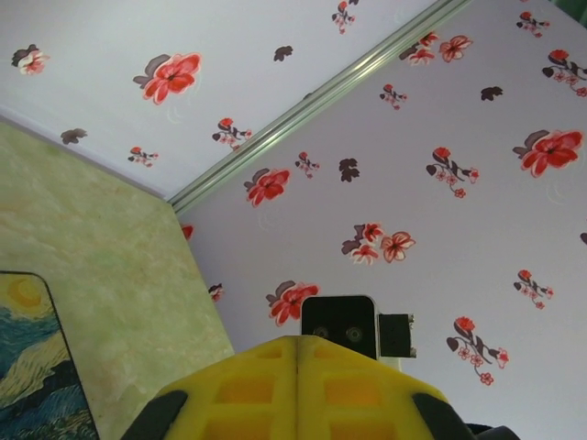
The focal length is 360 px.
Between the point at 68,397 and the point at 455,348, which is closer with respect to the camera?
the point at 68,397

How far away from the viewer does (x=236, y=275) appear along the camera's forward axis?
0.820 meters

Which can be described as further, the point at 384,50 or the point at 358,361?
the point at 384,50

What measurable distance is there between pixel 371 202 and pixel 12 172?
2.009ft

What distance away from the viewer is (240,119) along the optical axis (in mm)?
797

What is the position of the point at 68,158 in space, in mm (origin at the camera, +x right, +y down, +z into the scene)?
(-382, -105, 606)

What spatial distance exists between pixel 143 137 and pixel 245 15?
296 mm

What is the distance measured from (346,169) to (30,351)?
2.148ft

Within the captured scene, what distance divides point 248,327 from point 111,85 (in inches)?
20.88

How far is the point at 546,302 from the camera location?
62.0 cm

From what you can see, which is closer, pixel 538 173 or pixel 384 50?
pixel 538 173

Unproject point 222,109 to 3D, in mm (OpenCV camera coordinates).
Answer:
(-147, -228, 745)

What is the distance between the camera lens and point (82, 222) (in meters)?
0.538

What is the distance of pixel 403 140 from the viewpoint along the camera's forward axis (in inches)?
30.47

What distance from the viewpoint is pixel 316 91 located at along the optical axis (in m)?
0.842

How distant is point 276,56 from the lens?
2.307ft

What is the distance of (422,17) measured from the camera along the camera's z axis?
80.9 cm
